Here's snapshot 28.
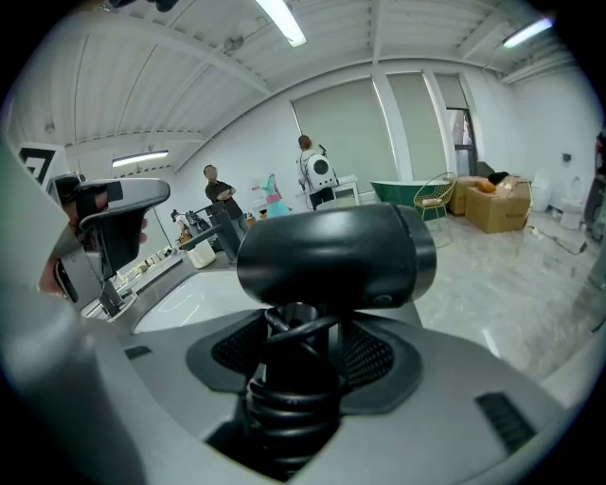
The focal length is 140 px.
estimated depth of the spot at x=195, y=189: 3.53 m
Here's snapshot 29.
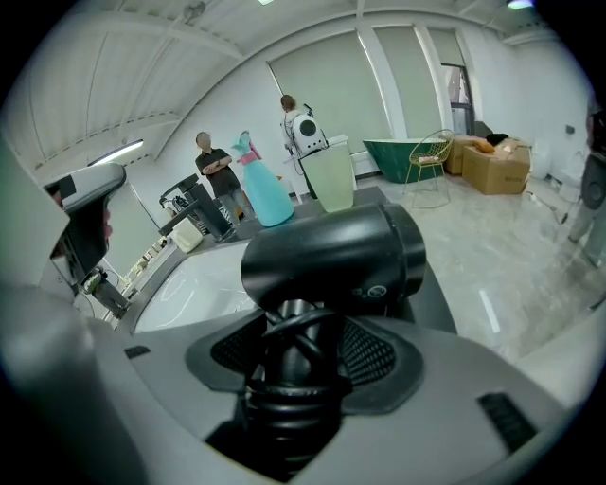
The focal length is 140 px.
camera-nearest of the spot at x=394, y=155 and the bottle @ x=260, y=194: the bottle @ x=260, y=194
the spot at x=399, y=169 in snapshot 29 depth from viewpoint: 1.57 m
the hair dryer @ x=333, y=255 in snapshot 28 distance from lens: 0.07 m
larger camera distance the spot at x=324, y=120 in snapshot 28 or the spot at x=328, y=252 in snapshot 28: the spot at x=324, y=120 in snapshot 28
